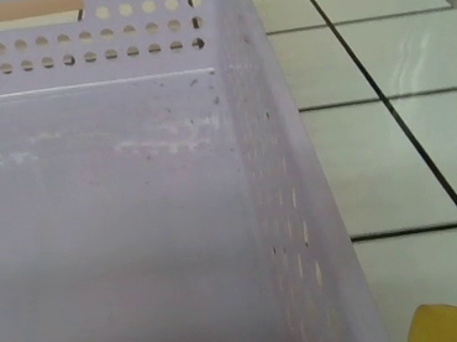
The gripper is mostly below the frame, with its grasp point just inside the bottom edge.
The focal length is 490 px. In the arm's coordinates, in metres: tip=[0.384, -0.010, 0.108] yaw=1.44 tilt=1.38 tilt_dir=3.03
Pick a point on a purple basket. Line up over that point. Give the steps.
Purple basket: at (33, 40)
Where the gripper would land: below the image
Error right in the image ≈ -0.091 m
Error up in the image ≈ 0.254 m
Image right, in the arm's axes = (cos(yaw), sin(yaw)) = (cos(1.44), sin(1.44)) = (0.130, 0.991)
Image up, in the arm's axes = (-sin(yaw), cos(yaw)) = (-0.991, 0.130)
Move = error right × image right + error up × image up = -0.091 × (0.130, 0.991) + 0.254 × (-0.991, 0.130) = (-0.264, -0.057) m
Target = tip + move = (0.384, -0.010) + (-0.264, -0.057) = (0.120, -0.067) m
Distance to move = √((-0.264)² + (-0.057)²) = 0.270 m
Lined up before moving (within 0.02 m)? 0.270 ≥ 0.02, so no
